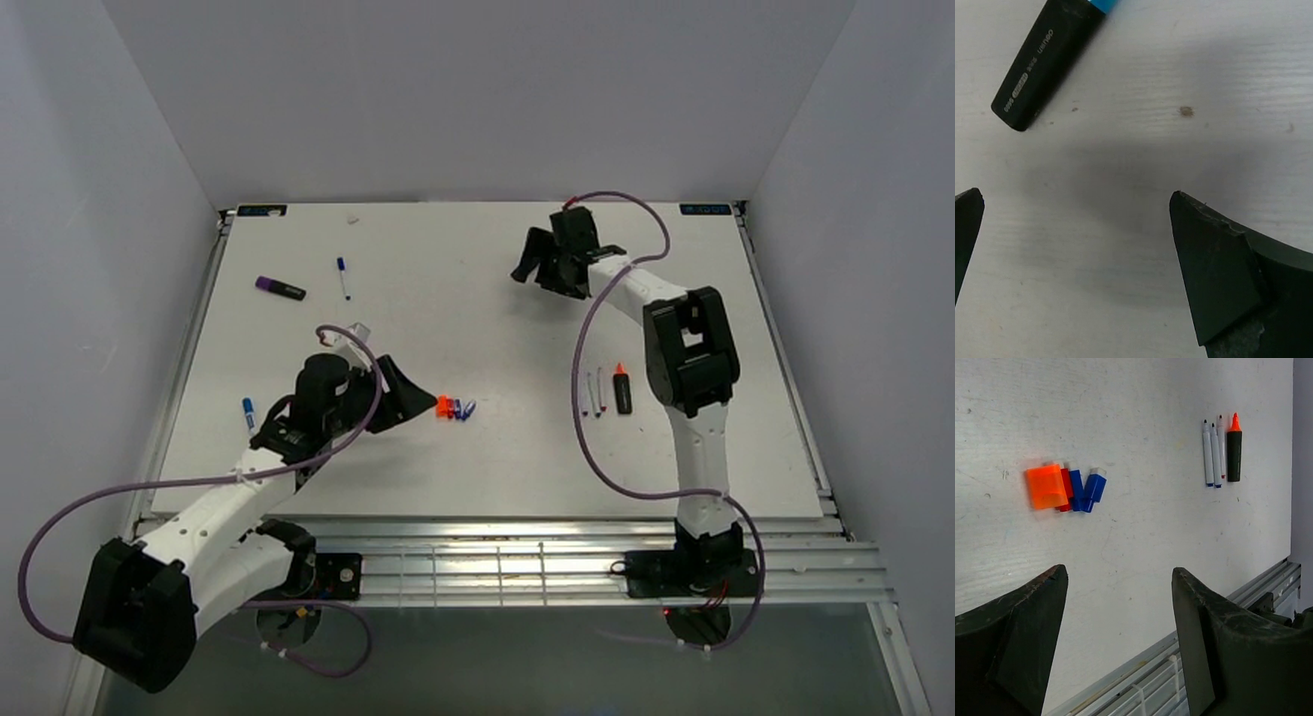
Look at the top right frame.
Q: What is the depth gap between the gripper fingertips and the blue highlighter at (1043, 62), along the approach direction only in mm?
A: 55 millimetres.
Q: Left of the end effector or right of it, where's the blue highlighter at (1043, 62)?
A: Left.
